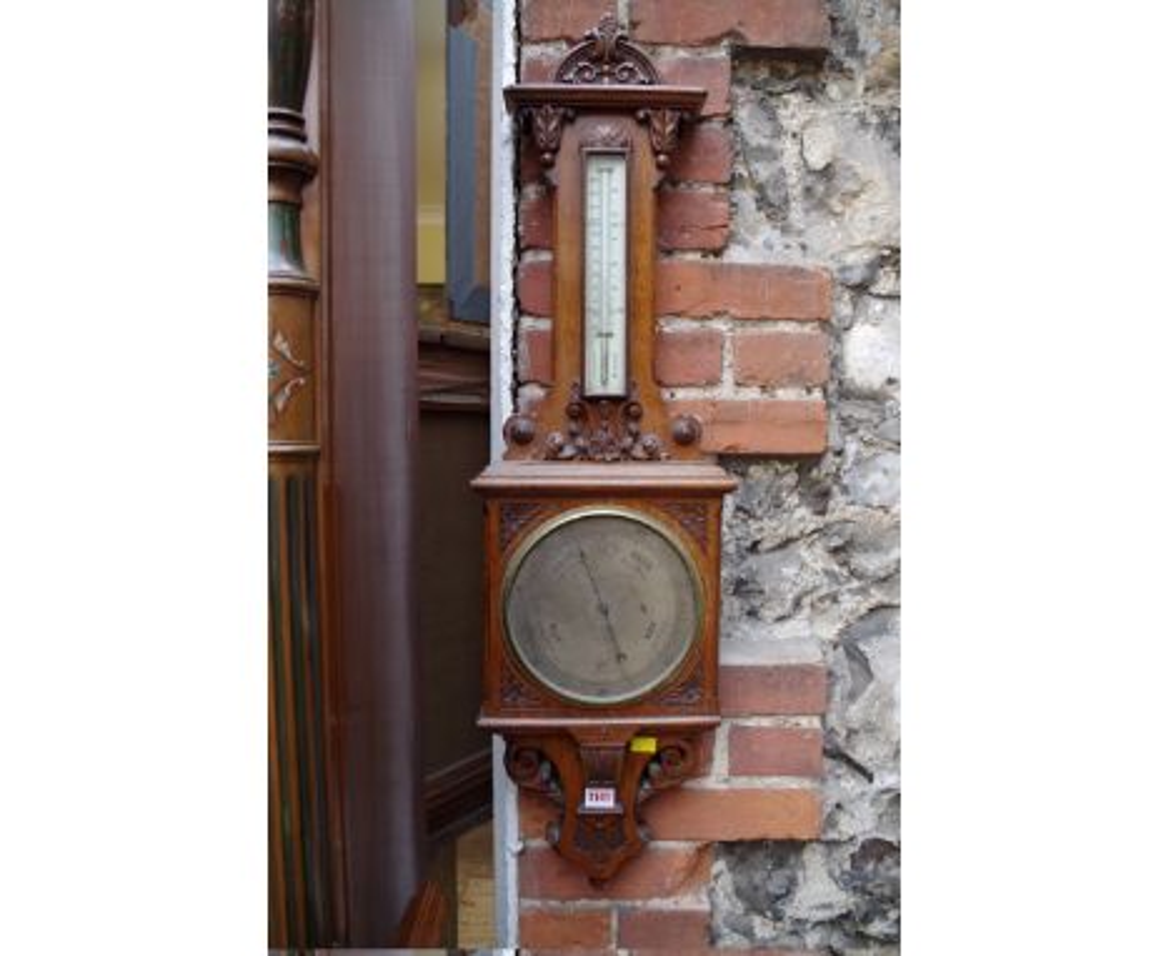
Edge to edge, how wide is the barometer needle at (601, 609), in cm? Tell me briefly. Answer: Maybe 0.9 cm.
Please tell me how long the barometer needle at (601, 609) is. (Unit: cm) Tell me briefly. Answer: About 15.2 cm, I think.
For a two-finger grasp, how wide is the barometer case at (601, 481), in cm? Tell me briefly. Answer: Around 28.8 cm across.
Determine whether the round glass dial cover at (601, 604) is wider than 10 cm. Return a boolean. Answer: true
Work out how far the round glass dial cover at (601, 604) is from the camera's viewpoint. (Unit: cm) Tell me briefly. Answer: It's about 115.4 cm away.
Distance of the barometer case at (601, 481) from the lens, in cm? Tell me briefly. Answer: Estimated at 114.5 cm.
